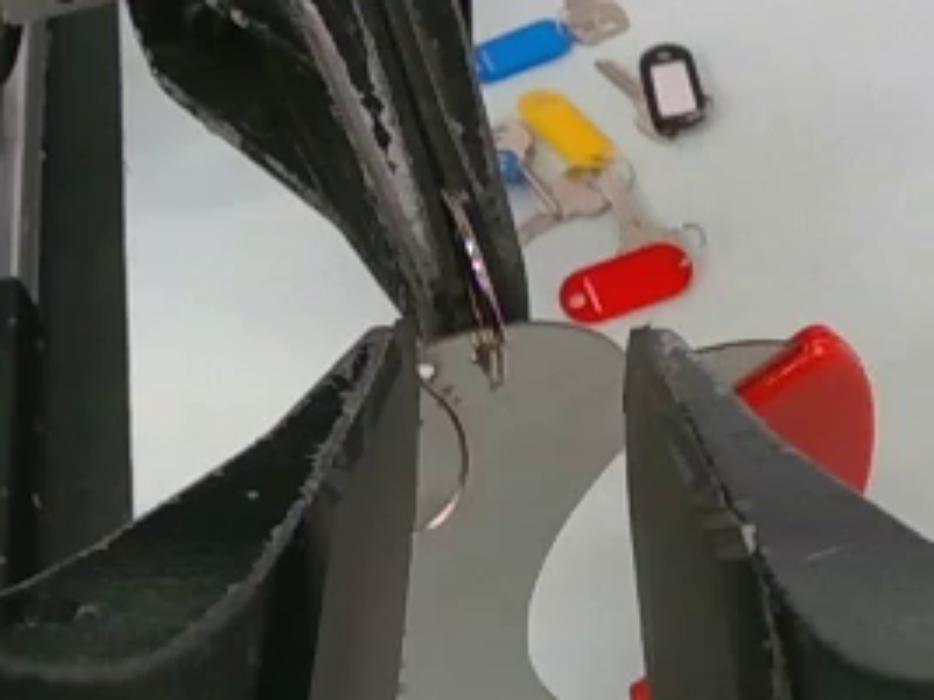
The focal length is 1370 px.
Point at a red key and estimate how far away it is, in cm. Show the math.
Location: (641, 278)
Endpoints: (565, 306), (689, 259)
Size in the image = √((689 − 565)² + (306 − 259)²) = 133 px
Real size ≈ 4.7 cm
Distance from the camera = focal length × real size / size in the image = 1370 × 4.7 / 133 = 48.4 cm
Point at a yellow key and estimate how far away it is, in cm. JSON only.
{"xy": [550, 113], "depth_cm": 53.6}
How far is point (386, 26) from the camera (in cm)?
16.5
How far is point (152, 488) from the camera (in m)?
0.46
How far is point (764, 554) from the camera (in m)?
0.09
